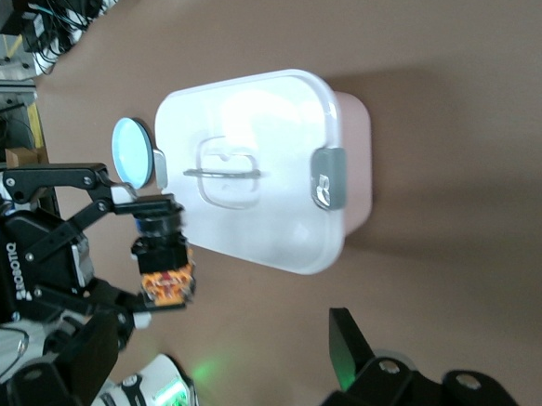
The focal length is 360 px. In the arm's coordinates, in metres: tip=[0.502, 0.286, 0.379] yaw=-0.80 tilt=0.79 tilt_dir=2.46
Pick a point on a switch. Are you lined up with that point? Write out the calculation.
Switch: pixel (165, 281)
Where the gripper would land if it went straight down: (459, 186)
Error right in the image ≈ -0.139 m
Error up in the image ≈ -0.051 m
Image right, in the arm's axes = (cos(yaw), sin(yaw)) = (cos(-0.80), sin(-0.80)) = (0.697, -0.717)
Image up, in the arm's axes = (-sin(yaw), cos(yaw)) = (0.717, 0.697)
Move = error right × image right + error up × image up = -0.139 × (0.697, -0.717) + (-0.051) × (0.717, 0.697) = (-0.133, 0.064) m
Goal = tip + move = (0.502, 0.286) + (-0.133, 0.064) = (0.369, 0.350) m
Length of the move = √((-0.133)² + 0.064²) = 0.148 m
Lined up (within 0.02 m)? 0.148 ≥ 0.02, so no
